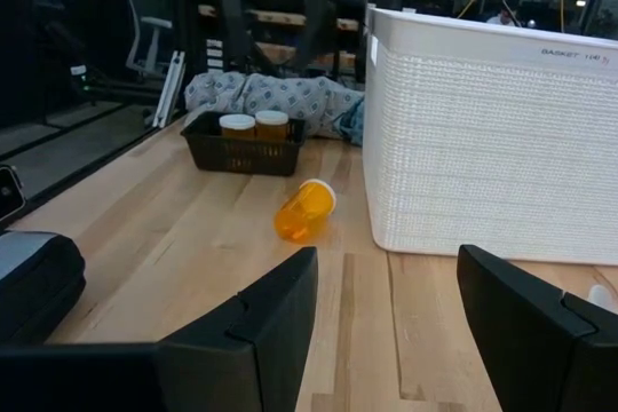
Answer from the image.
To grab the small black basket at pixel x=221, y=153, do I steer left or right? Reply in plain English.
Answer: The side of the gripper that the small black basket at pixel x=221, y=153 is on is the left.
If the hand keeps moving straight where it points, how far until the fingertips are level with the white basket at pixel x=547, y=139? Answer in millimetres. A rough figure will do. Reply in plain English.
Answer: Along the gripper's pointing direction, the white basket at pixel x=547, y=139 lies ahead of the fingertips by 222 millimetres.
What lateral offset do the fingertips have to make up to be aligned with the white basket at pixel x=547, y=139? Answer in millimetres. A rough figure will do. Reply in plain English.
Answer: To be in line with the white basket at pixel x=547, y=139, the fingertips should slide 150 millimetres to the right.
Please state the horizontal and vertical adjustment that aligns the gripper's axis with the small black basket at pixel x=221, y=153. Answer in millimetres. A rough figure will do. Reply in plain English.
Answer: The in-plane displacement from the gripper axis to the small black basket at pixel x=221, y=153 amounts to 191 millimetres to the left and 51 millimetres down.
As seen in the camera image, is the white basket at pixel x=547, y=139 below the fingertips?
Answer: No.
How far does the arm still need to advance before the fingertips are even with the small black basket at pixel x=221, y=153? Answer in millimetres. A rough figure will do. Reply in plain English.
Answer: In the pointing direction, the distance still to close between the jaws and the small black basket at pixel x=221, y=153 is 380 millimetres.
